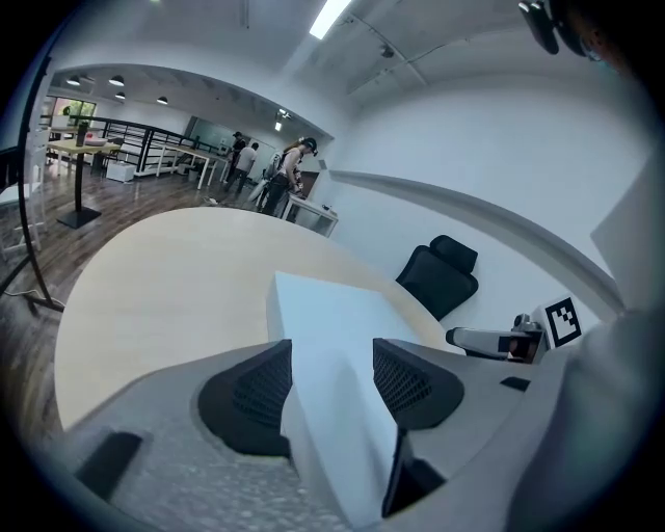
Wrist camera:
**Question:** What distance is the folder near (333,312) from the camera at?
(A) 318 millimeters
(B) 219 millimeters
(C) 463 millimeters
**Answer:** (B) 219 millimeters

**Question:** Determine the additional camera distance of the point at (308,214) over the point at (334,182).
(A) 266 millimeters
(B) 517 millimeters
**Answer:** (B) 517 millimeters

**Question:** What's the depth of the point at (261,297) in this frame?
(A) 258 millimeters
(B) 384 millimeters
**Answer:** (A) 258 millimeters

